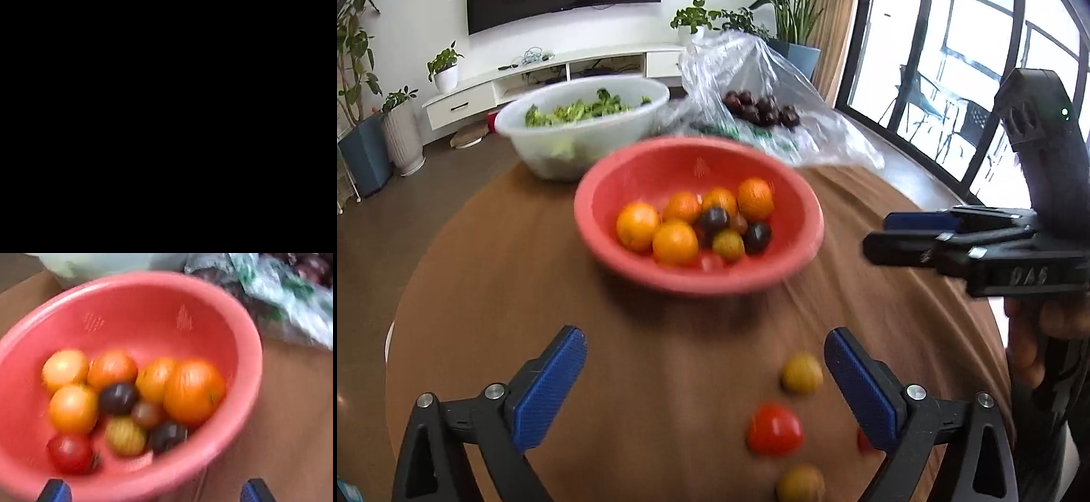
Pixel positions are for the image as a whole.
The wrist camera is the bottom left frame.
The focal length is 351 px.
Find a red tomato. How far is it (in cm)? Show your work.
Pixel: (71, 453)
Edge pixels: (49, 454), (94, 454)
Apparent size = 94 - 49 = 45 px
Physical size ≈ 2.9 cm
Distance = focal length * physical size / apparent size = 351 * 2.9 / 45 = 22.6 cm
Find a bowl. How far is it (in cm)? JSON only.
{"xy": [154, 486], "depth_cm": 15.6}
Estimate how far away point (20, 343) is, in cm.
26.3
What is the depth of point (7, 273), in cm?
166.4
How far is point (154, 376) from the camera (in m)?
0.234
